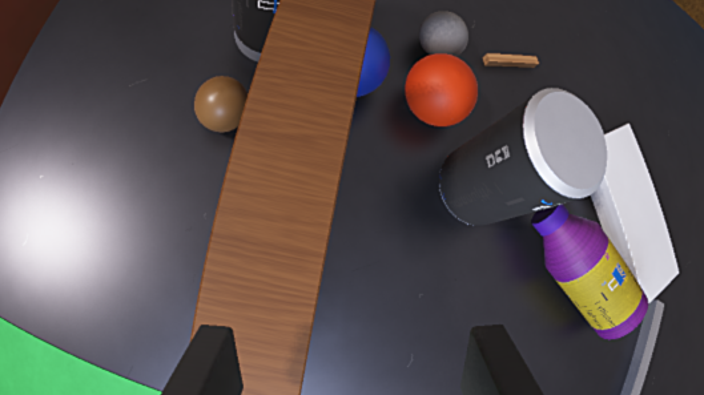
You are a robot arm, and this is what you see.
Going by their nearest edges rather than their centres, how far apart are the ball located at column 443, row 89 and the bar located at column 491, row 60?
54mm
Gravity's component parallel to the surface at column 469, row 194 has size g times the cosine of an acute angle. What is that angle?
0 degrees
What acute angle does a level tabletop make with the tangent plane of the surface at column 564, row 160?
0 degrees
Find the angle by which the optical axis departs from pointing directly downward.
16 degrees
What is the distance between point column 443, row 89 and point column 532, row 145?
94mm
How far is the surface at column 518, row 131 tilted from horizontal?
88 degrees
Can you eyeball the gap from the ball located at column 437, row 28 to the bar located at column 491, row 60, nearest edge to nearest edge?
30mm
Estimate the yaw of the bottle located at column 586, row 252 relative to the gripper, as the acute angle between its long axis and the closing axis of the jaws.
46 degrees
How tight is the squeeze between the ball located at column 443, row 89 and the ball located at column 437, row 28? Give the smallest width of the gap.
10mm
